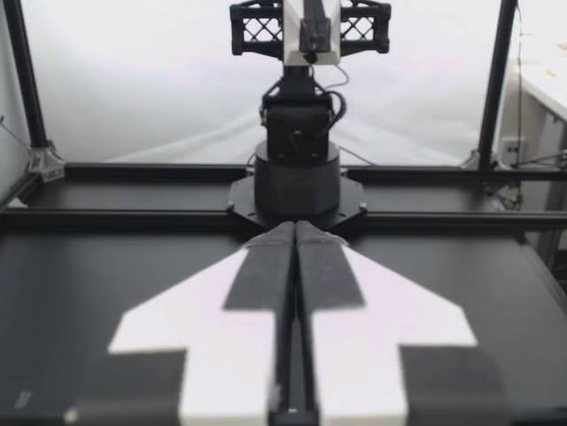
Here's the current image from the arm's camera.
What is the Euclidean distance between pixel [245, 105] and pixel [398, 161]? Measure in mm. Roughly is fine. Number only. 309
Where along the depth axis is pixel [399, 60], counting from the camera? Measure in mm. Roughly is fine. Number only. 998
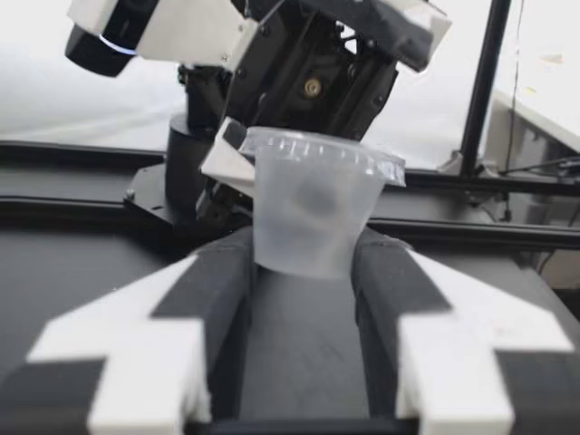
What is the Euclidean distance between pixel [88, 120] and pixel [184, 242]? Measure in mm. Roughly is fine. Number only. 437
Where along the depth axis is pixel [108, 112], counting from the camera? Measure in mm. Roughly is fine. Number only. 885
